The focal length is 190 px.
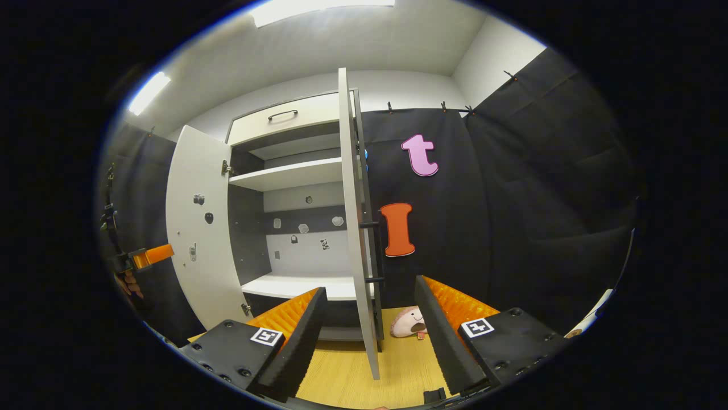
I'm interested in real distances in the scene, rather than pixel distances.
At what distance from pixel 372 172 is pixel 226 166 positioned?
0.702 meters

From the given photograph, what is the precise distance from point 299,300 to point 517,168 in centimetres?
105.3

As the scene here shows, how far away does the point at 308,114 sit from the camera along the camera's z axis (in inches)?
20.25

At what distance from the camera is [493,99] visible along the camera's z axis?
68.3 cm

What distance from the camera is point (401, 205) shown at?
2.984 ft

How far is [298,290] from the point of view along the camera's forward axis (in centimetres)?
52.3

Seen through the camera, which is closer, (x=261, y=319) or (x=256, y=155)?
(x=261, y=319)

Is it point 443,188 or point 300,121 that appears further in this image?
point 443,188

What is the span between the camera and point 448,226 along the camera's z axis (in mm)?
865

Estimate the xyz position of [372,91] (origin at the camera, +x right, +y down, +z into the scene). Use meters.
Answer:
(0.079, -1.309, 1.428)

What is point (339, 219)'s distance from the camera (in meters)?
0.748

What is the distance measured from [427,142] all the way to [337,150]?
53.1 centimetres

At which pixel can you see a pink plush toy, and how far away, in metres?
[410,323], 0.552 metres

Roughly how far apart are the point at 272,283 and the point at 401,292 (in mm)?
649

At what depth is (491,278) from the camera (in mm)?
774

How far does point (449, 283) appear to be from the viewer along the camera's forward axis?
827 mm

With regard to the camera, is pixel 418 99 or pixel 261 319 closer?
pixel 261 319

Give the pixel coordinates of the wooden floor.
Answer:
[341, 375]

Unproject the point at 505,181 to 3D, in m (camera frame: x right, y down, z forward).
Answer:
(0.747, -0.164, 0.738)
